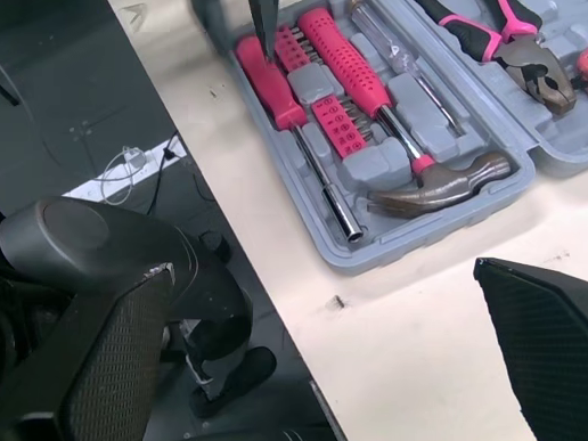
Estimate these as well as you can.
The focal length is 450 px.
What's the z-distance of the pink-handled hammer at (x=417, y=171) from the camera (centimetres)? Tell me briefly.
Approximately 24.9 centimetres.

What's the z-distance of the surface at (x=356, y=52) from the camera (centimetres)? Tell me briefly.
Approximately 29.7 centimetres.

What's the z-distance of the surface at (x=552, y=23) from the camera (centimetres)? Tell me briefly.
Approximately 28.2 centimetres.

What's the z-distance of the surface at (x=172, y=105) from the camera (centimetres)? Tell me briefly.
Approximately 32.0 centimetres.

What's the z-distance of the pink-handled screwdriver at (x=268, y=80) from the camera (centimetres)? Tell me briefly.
Approximately 29.0 centimetres.

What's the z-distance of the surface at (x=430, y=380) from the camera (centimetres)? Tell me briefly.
Approximately 21.6 centimetres.

